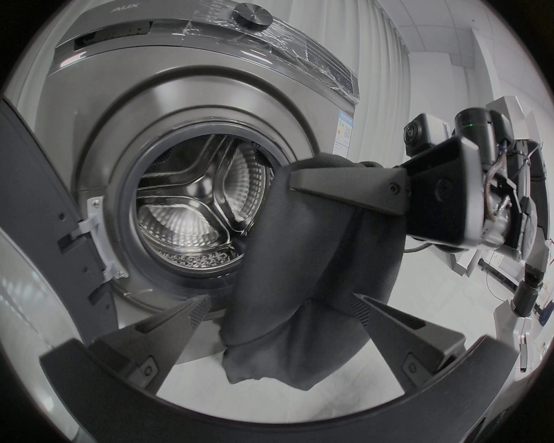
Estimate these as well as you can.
> Please identify which of point [266, 267] and point [322, 97] is nearest the camera. Use a full sentence.
Out of point [266, 267] and point [322, 97], closest to the camera is point [266, 267].
> distance from point [298, 135] to point [229, 205]? Use a full sentence.
The distance separating point [298, 135] and point [229, 205] is roughly 374 millimeters.
> Looking at this photo, is point [357, 120] or point [229, 205] farther from where the picture was taken? Use a full sentence.
Comparing point [229, 205] and point [357, 120], the more distant object is point [357, 120].
> whats closer to the camera point [195, 285] or point [284, 237]
Use a full sentence.
From the camera's viewpoint, the closer of point [195, 285] and point [284, 237] is point [284, 237].
> Estimate how far point [357, 120] lies from point [195, 285] in the physical scene. Use a full sentence.
The actual distance between point [195, 285] and point [357, 120] is close to 1315 millimeters.
> At what distance from the camera does point [298, 135] appear? Use a full sentence.
The estimated depth of point [298, 135] from the camera is 246 millimeters.
